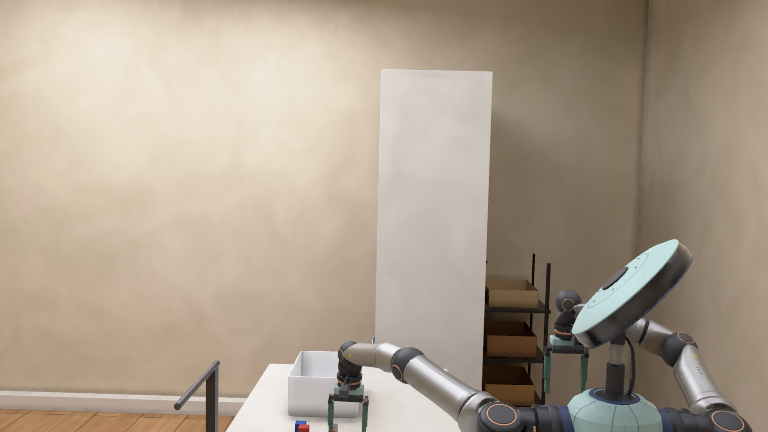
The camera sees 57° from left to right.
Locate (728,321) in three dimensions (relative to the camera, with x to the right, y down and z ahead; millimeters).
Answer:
(1508, 462, 3073)

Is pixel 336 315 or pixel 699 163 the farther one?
pixel 336 315

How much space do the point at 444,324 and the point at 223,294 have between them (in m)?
1.706

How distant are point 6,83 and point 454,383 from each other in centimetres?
387.0

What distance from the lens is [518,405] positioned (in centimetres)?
396.9

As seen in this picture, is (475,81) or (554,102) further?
(554,102)

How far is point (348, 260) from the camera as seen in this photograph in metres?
4.331

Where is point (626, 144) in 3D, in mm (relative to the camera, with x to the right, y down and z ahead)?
(1464, -432, 4239)

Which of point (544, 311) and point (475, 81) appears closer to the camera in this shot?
point (475, 81)

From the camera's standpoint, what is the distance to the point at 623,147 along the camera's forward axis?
424.1cm

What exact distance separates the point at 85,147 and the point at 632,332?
3.622 meters

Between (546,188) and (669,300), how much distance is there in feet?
3.188

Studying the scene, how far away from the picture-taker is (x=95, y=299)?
172.64 inches

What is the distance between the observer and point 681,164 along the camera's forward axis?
11.906 ft

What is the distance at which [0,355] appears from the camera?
14.521 ft

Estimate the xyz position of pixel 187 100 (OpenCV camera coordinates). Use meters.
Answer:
(-1.197, -0.704, 4.278)

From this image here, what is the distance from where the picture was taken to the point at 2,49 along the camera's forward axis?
168.50 inches

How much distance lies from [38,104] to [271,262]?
5.646 ft

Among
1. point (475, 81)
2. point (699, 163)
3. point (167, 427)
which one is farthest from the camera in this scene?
point (167, 427)

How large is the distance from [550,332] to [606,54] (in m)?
1.719

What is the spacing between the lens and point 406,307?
3231 millimetres

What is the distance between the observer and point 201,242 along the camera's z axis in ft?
14.248

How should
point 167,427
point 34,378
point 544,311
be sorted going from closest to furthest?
point 544,311
point 167,427
point 34,378
